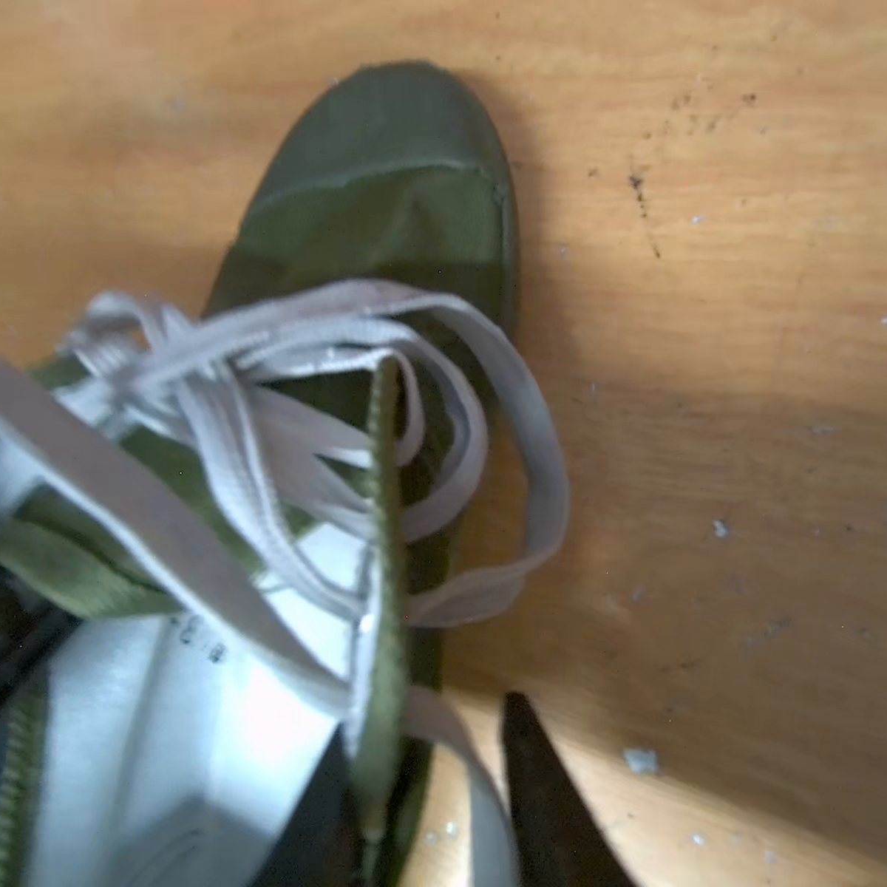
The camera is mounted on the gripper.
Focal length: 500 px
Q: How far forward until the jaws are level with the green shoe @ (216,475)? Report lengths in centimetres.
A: 1.8 centimetres
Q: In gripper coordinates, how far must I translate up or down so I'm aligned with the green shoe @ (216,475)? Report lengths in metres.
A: up: 0.040 metres
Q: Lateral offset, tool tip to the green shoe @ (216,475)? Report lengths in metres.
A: left: 0.039 metres
